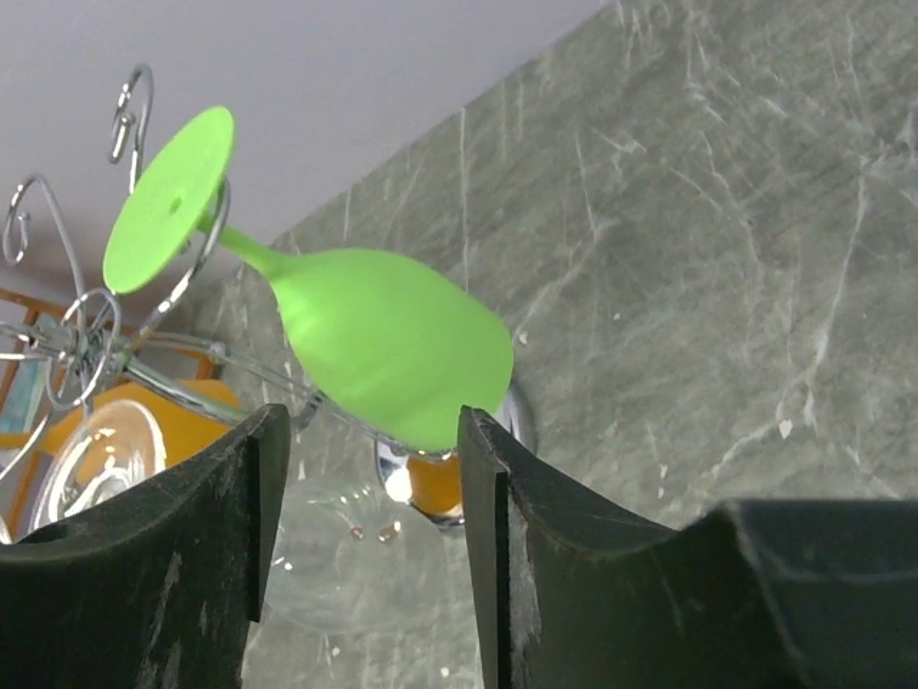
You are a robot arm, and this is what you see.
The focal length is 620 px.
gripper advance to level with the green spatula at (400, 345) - 8.6 cm
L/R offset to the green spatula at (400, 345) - right by 0.7 cm
